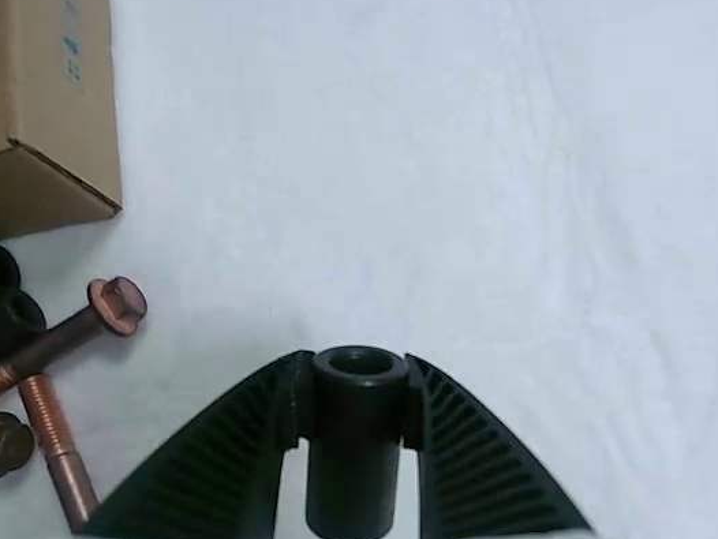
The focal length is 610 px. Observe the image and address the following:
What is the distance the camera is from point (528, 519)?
84 mm

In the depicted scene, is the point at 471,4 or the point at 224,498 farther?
the point at 471,4

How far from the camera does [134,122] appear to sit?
0.745 feet

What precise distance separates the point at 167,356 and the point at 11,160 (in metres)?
0.073

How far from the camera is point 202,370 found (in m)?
0.201

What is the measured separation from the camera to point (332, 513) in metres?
0.128

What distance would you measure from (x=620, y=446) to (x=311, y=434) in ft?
0.325

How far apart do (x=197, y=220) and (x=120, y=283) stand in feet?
0.109

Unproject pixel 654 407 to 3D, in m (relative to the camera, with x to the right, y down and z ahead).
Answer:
(0.086, 0.040, 0.175)

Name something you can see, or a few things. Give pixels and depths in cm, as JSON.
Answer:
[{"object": "black sleeve", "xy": [355, 441], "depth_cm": 12.2}, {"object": "box", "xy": [11, 81], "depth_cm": 17.2}]

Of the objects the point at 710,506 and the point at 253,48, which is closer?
the point at 710,506

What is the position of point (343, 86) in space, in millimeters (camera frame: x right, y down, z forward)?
(-5, -64, 217)

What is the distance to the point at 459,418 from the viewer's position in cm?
10.9

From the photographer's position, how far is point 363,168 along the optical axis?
0.683ft

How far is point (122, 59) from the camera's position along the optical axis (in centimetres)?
23.4

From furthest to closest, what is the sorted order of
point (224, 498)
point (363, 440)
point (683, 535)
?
point (683, 535)
point (363, 440)
point (224, 498)

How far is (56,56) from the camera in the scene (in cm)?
19.5

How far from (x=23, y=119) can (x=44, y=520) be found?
123mm
